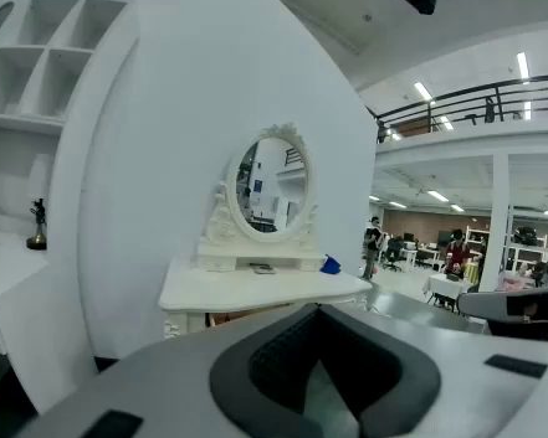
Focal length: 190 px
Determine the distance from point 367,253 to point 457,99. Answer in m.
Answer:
3.93 meters
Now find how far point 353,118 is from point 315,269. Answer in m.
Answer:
1.20 meters
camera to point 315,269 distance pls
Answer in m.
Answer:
1.10 meters
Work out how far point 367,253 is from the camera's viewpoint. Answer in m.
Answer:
3.86 meters
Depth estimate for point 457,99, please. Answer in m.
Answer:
2.20 meters
